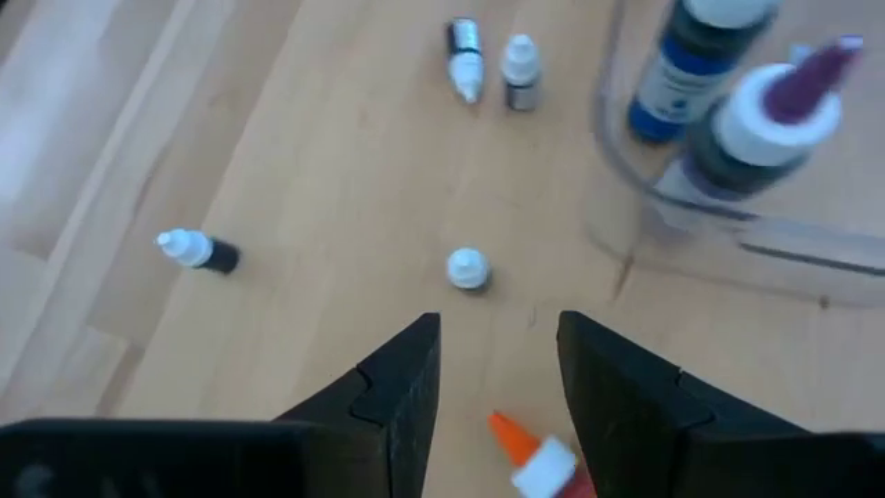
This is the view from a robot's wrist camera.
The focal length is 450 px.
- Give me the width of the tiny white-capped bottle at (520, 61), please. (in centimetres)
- 1.9 centimeters
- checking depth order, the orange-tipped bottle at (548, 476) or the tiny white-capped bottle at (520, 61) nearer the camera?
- the orange-tipped bottle
